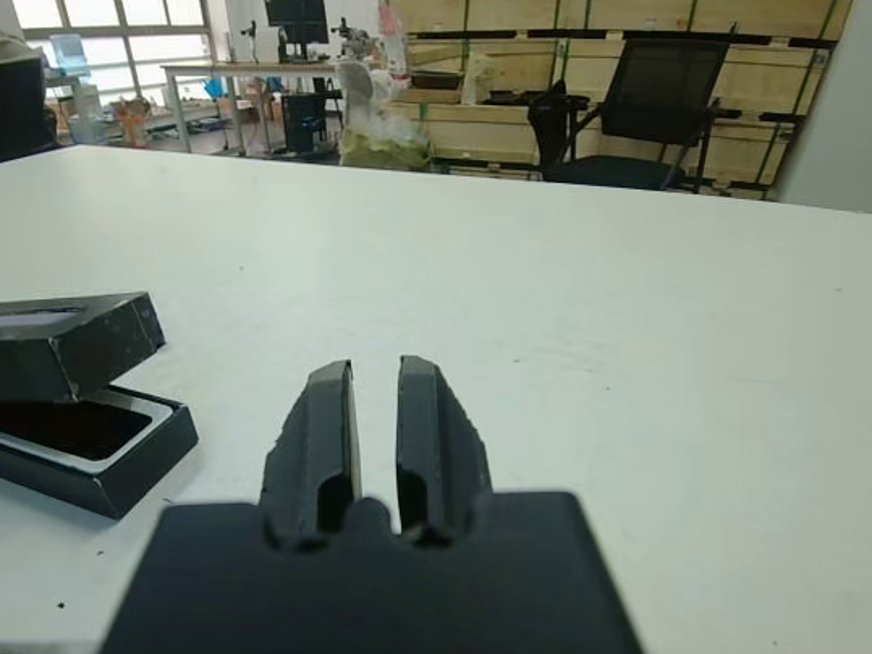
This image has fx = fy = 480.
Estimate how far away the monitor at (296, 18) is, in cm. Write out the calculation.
Actual span ~ 37.1 cm
Edges: (269, 18), (325, 18)
Span in the image = 325 - 269 = 56 px
Distance from the camera = focal length * actual span / span in the image = 480 * 37.1 / 56 = 318.0 cm
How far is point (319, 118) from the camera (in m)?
3.589
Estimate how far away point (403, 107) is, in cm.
241.2
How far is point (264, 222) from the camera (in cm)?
49.0
